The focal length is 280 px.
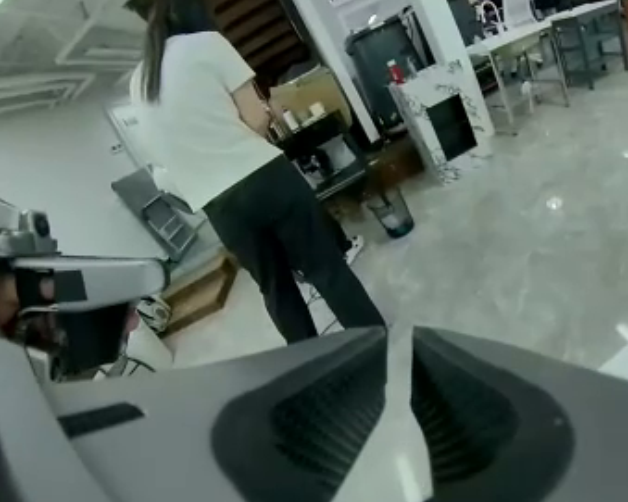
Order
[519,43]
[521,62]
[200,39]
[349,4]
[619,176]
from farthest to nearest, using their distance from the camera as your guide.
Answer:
[349,4]
[521,62]
[519,43]
[619,176]
[200,39]

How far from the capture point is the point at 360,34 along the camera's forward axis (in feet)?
6.45

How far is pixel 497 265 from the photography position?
3.591ft

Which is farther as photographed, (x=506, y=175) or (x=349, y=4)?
(x=349, y=4)

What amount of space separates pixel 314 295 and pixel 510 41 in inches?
94.25

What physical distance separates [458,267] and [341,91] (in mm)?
1767

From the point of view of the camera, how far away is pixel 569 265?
832 millimetres

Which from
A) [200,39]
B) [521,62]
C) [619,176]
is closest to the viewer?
[200,39]

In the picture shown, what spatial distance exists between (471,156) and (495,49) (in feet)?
2.95

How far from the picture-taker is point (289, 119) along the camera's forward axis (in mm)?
2061

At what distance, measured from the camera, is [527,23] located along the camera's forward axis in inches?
65.25

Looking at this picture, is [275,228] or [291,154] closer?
[275,228]

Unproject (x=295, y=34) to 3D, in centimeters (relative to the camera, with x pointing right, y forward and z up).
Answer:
(-42.6, 322.7, 289.9)

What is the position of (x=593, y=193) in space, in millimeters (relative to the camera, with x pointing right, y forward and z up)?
(1364, 925, 230)

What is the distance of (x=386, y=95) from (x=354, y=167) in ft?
2.54

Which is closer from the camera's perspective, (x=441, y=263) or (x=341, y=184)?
(x=441, y=263)

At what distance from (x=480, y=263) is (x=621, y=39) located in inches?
116.95

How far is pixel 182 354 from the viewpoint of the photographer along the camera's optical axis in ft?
7.53

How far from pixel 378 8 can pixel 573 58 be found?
6708 mm

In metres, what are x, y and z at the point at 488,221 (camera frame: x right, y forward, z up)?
(0.936, 1.324, 0.136)

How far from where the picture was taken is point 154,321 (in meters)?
2.68

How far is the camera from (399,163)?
2.25 metres

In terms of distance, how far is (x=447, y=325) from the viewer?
1074 millimetres
